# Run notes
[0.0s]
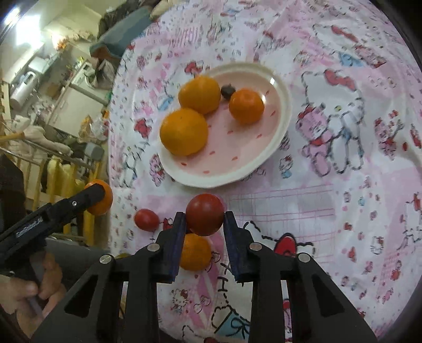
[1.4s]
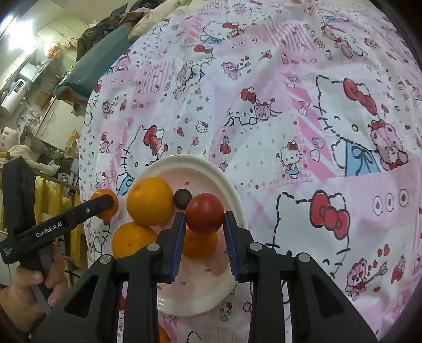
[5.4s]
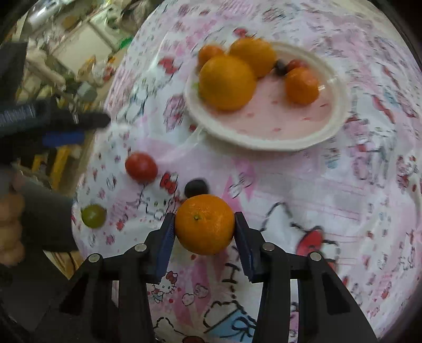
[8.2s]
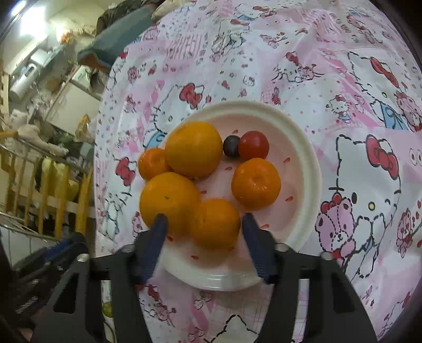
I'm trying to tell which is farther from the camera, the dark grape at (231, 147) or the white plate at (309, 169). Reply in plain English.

The dark grape, it's more distant.

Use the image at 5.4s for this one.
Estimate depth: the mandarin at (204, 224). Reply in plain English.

Looks like 10.1 centimeters.

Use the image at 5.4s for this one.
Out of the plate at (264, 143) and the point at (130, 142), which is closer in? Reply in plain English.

The plate at (264, 143), it seems.

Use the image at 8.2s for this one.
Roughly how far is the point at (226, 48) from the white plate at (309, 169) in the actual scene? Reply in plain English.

About 25.4 centimeters apart.

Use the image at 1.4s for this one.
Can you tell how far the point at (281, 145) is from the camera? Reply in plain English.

Roughly 15.6 centimeters.

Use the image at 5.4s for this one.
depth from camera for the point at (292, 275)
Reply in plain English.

I'd estimate 6.1 centimeters.

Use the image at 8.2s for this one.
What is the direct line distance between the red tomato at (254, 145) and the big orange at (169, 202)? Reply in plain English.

My estimate is 9.2 centimeters.

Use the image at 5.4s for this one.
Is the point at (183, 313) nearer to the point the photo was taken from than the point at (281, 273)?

No.

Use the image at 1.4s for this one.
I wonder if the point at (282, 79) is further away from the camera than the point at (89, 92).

No.

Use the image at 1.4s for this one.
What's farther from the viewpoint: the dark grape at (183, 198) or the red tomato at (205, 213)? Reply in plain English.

It's the dark grape.

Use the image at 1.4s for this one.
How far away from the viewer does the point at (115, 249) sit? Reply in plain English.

Roughly 16.7 centimeters from the viewpoint.

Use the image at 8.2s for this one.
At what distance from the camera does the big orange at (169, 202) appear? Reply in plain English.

Close to 14.1 centimeters.

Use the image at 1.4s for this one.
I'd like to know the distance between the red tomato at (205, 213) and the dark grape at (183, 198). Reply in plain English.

~8.4 centimeters

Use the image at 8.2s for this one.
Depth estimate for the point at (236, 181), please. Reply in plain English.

Somewhere near 13.2 centimeters.

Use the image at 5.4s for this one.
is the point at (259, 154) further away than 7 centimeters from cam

Yes.

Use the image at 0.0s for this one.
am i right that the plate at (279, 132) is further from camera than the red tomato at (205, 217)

Yes.

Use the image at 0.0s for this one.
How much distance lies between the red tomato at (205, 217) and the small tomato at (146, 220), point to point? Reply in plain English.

Somewhere around 13.4 centimeters.

